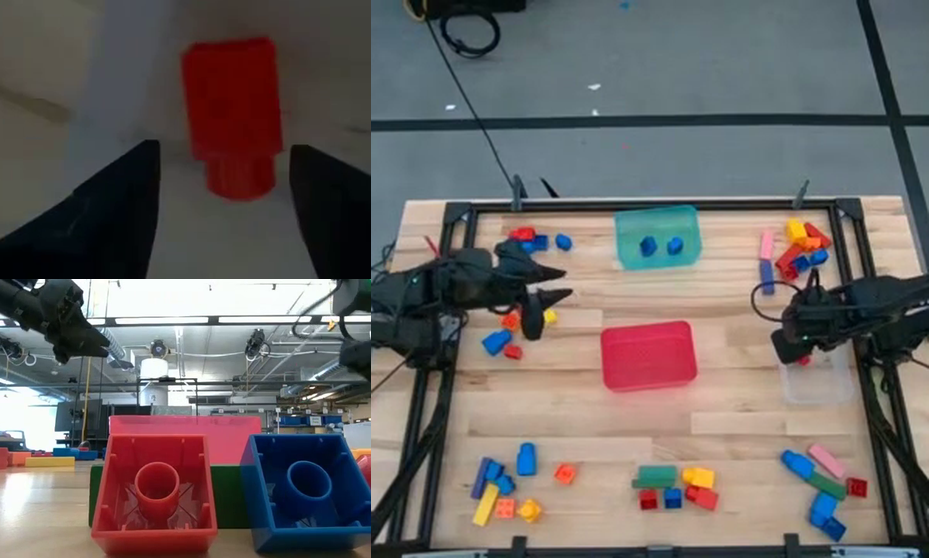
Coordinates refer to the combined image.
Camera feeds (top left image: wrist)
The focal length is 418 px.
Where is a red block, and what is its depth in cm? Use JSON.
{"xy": [231, 109], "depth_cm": 14.7}
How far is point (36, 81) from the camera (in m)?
0.185
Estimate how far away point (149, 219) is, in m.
0.097
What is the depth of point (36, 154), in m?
0.193
